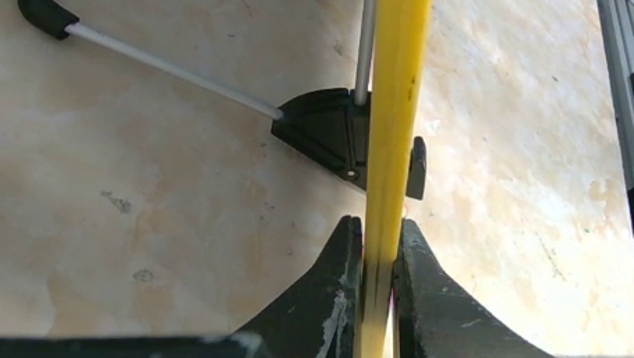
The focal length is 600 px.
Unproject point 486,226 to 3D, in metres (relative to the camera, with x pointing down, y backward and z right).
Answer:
(0.025, -0.316, 0.092)

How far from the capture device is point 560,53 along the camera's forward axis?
51.0 cm

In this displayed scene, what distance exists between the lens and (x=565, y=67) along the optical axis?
50.1 centimetres

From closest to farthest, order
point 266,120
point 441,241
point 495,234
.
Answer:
point 266,120
point 441,241
point 495,234

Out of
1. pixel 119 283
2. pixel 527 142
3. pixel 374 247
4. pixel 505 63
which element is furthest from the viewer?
pixel 505 63

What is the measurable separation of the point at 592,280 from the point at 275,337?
12.59 inches

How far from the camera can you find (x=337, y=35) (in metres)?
0.316

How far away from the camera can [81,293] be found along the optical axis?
0.180 meters

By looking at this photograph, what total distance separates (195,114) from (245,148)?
0.076 ft

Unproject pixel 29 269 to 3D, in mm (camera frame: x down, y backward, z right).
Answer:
(25, -175, -78)

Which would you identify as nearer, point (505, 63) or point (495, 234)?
point (495, 234)

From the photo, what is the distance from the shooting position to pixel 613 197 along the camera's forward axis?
0.433 meters

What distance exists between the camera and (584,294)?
341 mm

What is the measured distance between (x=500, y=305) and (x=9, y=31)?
23.6 centimetres

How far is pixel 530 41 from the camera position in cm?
48.1

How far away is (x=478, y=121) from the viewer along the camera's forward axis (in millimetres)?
364

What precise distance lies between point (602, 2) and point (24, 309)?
73.5 cm

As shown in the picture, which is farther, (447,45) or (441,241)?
(447,45)

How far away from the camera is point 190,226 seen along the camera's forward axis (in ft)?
0.691

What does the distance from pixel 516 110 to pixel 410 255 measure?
0.314 m

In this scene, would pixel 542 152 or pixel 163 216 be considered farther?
pixel 542 152

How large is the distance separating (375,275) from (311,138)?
138 millimetres

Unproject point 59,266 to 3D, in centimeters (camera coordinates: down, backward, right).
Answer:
(2.5, -18.0, -7.2)
